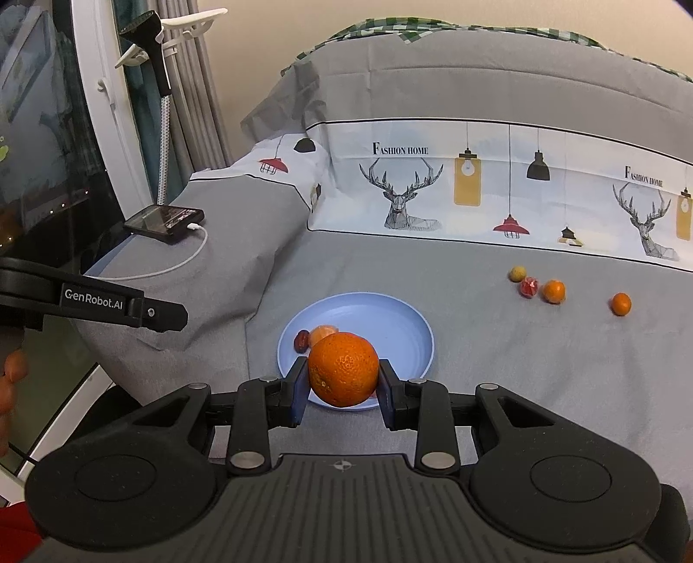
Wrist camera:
Measured from the camera, the closer of the surface at <295, 179> and the surface at <84, 280> is the surface at <84, 280>.
Relative to the camera, the surface at <449, 185> sits at a depth of 67 cm.
Looking at the surface at <330, 301> and the surface at <478, 252>, the camera sits closer to the surface at <330, 301>.
Along the viewing axis, the surface at <387, 139> lies beyond the surface at <360, 299> by 20 cm.
The 3D distance between the surface at <295, 179> and the surface at <330, 301> comes to 30 cm.
